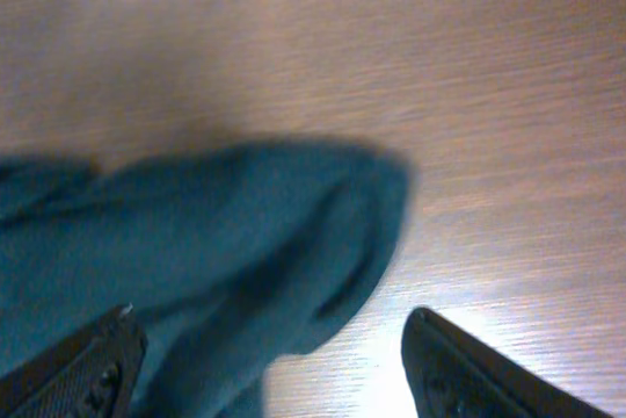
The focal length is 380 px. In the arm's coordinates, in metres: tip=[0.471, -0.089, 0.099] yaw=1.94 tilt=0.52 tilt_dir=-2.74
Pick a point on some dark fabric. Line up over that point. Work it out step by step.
Dark fabric: at (237, 238)
Where the gripper would land: (275, 292)
Error right in the picture: about -0.020 m
Error up in the picture: about 0.028 m
Picture right, in the arm's axes = (cos(yaw), sin(yaw)) = (cos(1.94), sin(1.94)) = (-0.361, 0.933)
Picture up, in the arm's axes = (-sin(yaw), cos(yaw)) = (-0.933, -0.361)
Move = error right * picture right + error up * picture up = -0.020 * (-0.361, 0.933) + 0.028 * (-0.933, -0.361) = (-0.019, -0.029) m
New position = tip + move = (0.471, -0.089) + (-0.019, -0.029) = (0.452, -0.118) m
Distance to move = sqrt((-0.019)^2 + (-0.029)^2) = 0.035 m
Lined up to begin with (within 0.02 m)? 0.035 >= 0.02, so no
